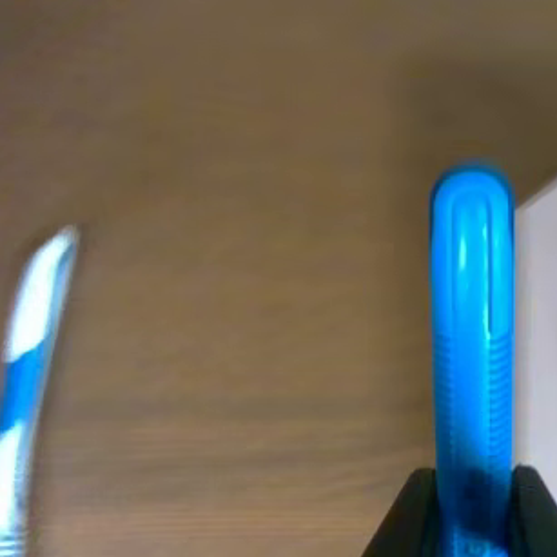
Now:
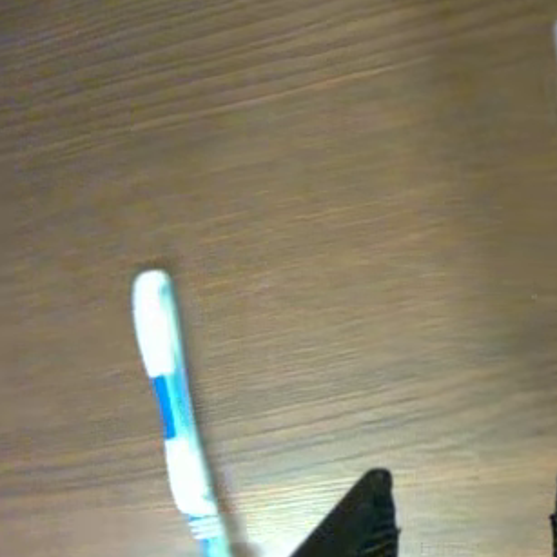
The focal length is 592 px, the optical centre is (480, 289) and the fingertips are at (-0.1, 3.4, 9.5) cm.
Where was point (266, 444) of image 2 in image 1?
[124, 459]
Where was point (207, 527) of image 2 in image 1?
[4, 551]
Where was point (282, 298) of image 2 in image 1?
[203, 307]
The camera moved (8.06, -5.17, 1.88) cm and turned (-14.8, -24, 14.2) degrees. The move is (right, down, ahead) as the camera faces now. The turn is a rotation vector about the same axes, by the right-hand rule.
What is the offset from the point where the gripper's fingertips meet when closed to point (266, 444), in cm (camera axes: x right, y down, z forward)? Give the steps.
Match in image 1: (124, 459)
Lens distortion: small
Without the rotation = (124, 459) rotated by (14.8, 24, -14.2) degrees = (439, 330)
Parallax in x = 439 - 266 = 173 px
Pixels from centre = 439 - 480 = -41 px
Depth = (focal length * move right - pixels from centre * move ahead) / parallax = (592 * 8.06 - (-41) * 1.88) / 173 = (4771.52 - (-77.08)) / 173 = 4848.6 / 173 = 28.0 cm
Right of the camera = (x - centre x) * depth / focal length = (266 - 480) * 28.0 / 592 = -10.1 cm
Down from the camera = (y - centre y) * depth / focal length = (444 - 289) * 28.0 / 592 = 7.3 cm
From the fingertips = (right, down, depth) - fingertips = (-10.1, 7.3, 28.0) - (-0.1, 3.4, 9.5) = (-10.0, 3.9, 18.5) cm
If I closed now, would that point be between the fingertips? no
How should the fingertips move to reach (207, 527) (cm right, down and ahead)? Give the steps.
Match in image 1: (4, 551)
Lens distortion: small
Without the rotation = (4, 551) rotated by (14.8, 24, -14.2) degrees = (382, 409)
Parallax in x = 382 - 207 = 175 px
Pixels from centre = 382 - 480 = -98 px
Depth = (focal length * move right - pixels from centre * move ahead) / parallax = (592 * 8.06 - (-98) * 1.88) / 175 = (4771.52 - (-184.24)) / 175 = 4955.76 / 175 = 28.3 cm
Right of the camera ≈ -13.2 cm
Down from the camera ≈ 11.5 cm
From the fingertips = (right, down, depth) - fingertips = (-13.2, 11.5, 28.3) - (-0.1, 3.4, 9.5) = (-13.1, 8.1, 18.8) cm
If I closed now, would that point be between the fingertips? no
